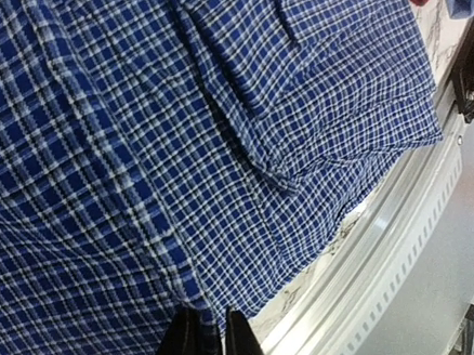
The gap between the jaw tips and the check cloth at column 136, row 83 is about 0.085 m.
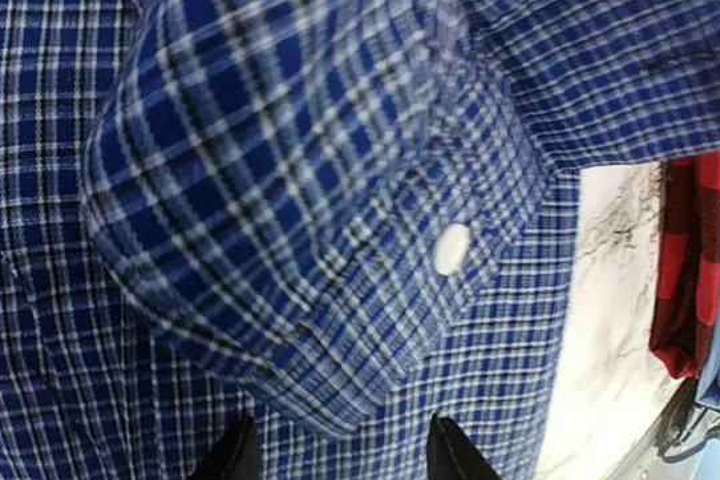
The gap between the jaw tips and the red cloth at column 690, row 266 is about 0.216 m.
